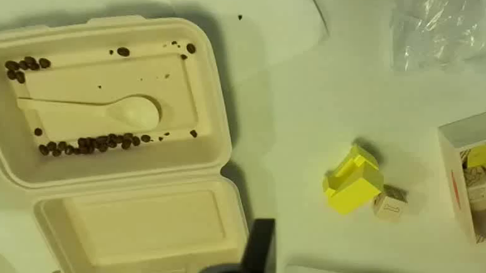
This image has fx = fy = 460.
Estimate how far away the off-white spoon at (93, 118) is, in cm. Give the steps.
True size ~ 13.4 cm
Endpoints: (39, 119), (159, 117)
Apparent size = sqrt((159 - 39)**2 + (119 - 117)**2) = 120 px
Depth = focal length * true size / apparent size = 460 * 13.4 / 120 = 51.4 cm
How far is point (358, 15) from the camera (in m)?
0.464
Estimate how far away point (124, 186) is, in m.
0.509
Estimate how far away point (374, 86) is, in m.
0.502
